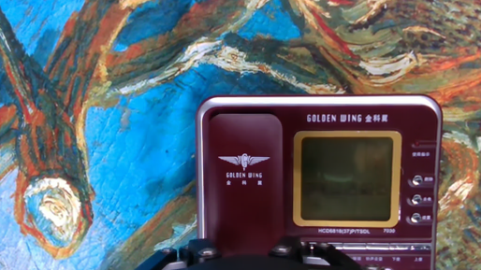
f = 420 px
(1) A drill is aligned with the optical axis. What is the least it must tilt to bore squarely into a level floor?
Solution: 7 degrees
